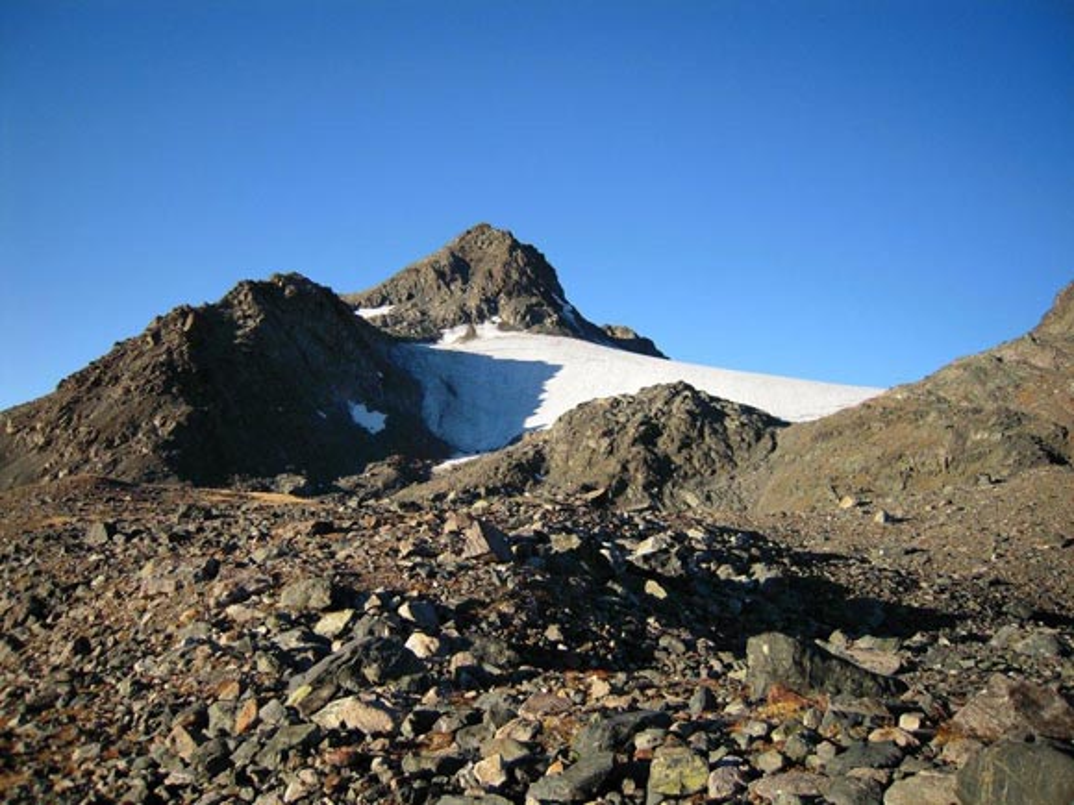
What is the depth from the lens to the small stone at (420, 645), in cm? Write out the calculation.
Edges: (407, 638), (438, 653)
Physical span parallel to the image plane ≈ 33.2 cm
Span in pixels = √((438 - 407)² + (653 - 638)²) = 34 px
Focal length ≈ 830 px
Depth = focal length · physical span / span in pixels = 830 · 33.2 / 34 = 810.5 cm
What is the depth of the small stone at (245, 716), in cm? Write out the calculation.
Edges: (250, 697), (240, 734)
Physical span parallel to the image plane ≈ 33.1 cm
Span in pixels = √((250 - 240)² + (734 - 697)²) = 38 px
Depth = focal length · physical span / span in pixels = 830 · 33.1 / 38 = 723.0 cm
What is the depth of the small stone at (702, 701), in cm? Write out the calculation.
Edges: (701, 686), (701, 716)
Physical span parallel to the image plane ≈ 23.8 cm
Span in pixels = 716 - 686 = 30 px
Depth = focal length · physical span / span in pixels = 830 · 23.8 / 30 = 658.5 cm
